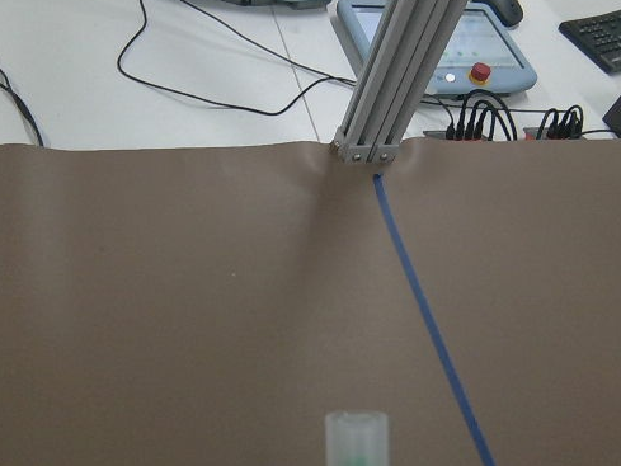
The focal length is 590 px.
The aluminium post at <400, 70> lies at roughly 0.56 metres from the camera.
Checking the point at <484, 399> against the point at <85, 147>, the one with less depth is the point at <484, 399>.
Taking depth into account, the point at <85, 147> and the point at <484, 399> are 0.52 metres apart.
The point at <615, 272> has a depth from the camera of 0.62 metres.
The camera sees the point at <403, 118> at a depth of 0.61 metres.
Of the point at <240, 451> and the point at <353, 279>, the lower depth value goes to the point at <240, 451>.
